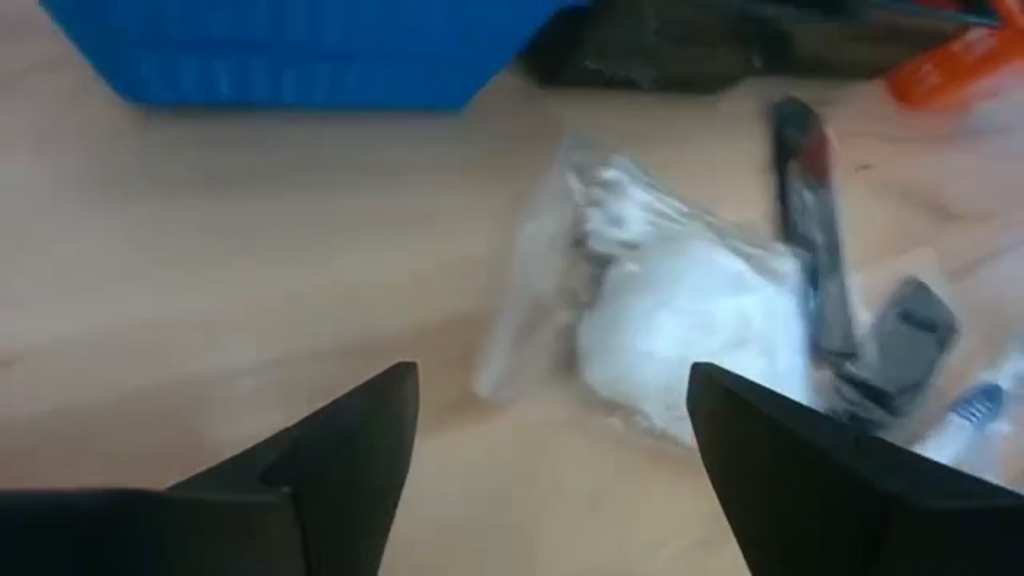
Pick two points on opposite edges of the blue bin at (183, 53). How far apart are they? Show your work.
True span ≈ 9.5 cm
Edges: (85, 54), (514, 54)
Span in pixels = 514 − 85 = 429 px
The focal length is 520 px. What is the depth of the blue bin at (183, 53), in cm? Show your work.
Distance from the camera = focal length × true span / span in pixels = 520 × 9.5 / 429 = 11.5 cm
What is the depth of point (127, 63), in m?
0.108
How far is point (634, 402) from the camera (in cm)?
14.0
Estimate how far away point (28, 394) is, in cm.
9.7
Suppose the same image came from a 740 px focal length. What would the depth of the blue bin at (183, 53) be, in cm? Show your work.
Distance from the camera = focal length × true span / span in pixels = 740 × 9.5 / 429 = 16.4 cm
